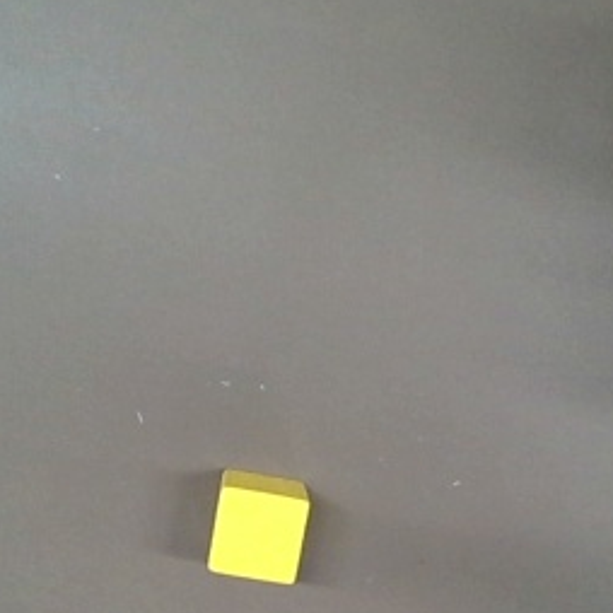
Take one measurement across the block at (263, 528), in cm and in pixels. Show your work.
Actual span ≈ 5.2 cm
Opposite edges: (212, 520), (305, 535)
Span in the image = √((305 - 212)² + (535 - 520)²) = 94 px
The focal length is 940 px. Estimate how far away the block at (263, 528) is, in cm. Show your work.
Depth = focal length · actual span / span in the image = 940 · 5.2 / 94 = 52.0 cm
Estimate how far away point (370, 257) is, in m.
0.544
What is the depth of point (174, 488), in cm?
56.2
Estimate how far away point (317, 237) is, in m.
0.540
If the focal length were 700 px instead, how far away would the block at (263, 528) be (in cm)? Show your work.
Depth = focal length · actual span / span in the image = 700 · 5.2 / 94 = 38.7 cm
